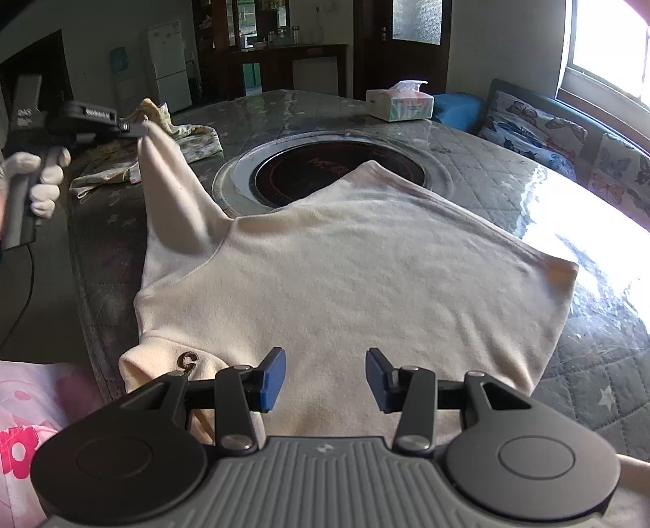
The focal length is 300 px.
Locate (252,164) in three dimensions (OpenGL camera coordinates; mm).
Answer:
(-107, 171, -416)

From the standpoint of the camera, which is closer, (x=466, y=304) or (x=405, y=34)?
(x=466, y=304)

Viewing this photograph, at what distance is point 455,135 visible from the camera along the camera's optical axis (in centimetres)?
50.1

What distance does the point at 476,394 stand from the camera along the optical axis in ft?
0.233

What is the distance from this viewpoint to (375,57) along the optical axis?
2.138 metres

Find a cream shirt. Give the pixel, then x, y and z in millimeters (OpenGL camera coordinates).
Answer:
(358,276), at (26, 3, -240)

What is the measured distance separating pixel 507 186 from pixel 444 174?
9.9 cm

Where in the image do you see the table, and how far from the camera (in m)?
[479,163], 0.415 m

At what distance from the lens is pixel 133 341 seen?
0.202 metres

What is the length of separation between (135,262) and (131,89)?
4.666 meters

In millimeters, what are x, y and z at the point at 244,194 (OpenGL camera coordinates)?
(-100, 105, -354)

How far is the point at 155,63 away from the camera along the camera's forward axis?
2817 millimetres

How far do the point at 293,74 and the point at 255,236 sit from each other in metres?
3.081

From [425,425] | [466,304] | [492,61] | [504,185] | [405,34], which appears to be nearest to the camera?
[425,425]

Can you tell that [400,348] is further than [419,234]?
No

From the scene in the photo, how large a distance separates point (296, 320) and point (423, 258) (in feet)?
0.413

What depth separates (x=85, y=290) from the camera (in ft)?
0.803

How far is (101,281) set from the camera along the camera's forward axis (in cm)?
25.2

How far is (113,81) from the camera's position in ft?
9.143
